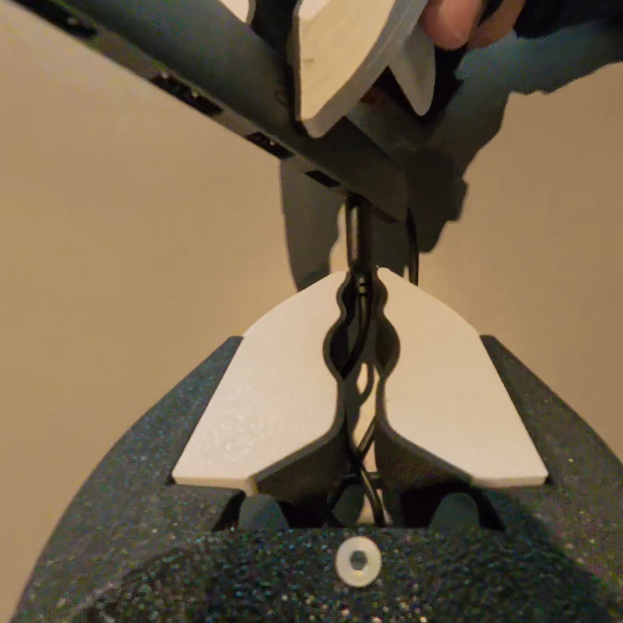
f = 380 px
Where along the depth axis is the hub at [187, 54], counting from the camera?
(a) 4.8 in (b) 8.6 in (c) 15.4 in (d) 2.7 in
(d) 2.7 in
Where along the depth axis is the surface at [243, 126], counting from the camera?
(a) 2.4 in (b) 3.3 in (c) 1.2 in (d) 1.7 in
(b) 3.3 in
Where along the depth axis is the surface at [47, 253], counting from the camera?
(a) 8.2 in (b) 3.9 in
(a) 8.2 in
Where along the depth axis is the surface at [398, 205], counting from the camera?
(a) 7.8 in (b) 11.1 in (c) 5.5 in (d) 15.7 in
(c) 5.5 in
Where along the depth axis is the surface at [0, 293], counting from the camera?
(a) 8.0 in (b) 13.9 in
(a) 8.0 in
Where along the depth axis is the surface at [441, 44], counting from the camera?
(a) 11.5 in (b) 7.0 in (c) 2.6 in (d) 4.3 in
(d) 4.3 in
